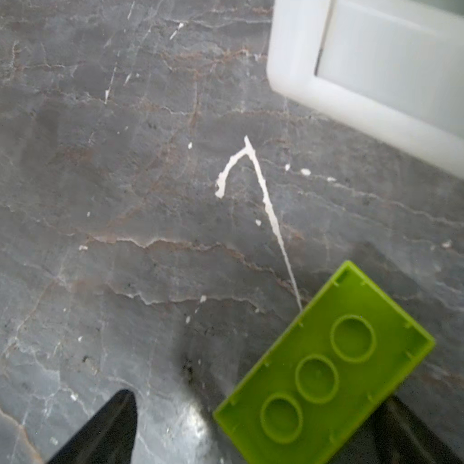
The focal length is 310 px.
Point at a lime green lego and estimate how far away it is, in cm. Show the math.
Position in the image: (352, 345)
Opposite edges: (246, 459), (393, 300)
Apparent size = sqrt((393 - 246)**2 + (459 - 300)**2) = 217 px
Real size ~ 6.4 cm
Depth = focal length * real size / apparent size = 310 * 6.4 / 217 = 9.1 cm
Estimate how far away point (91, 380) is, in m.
0.13
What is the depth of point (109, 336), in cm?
12.8
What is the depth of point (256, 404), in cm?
9.7
